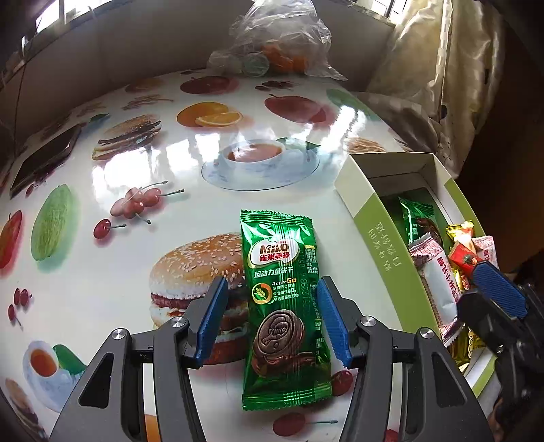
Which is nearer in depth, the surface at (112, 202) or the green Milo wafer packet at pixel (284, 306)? The green Milo wafer packet at pixel (284, 306).
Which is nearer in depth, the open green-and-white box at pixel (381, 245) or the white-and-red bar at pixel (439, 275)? The white-and-red bar.
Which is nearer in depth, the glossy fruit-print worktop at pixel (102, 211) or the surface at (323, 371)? The surface at (323, 371).
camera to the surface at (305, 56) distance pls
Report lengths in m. 0.261 m.
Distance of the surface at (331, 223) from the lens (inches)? 6.2 in.
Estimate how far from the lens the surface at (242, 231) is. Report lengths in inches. 5.2 in.
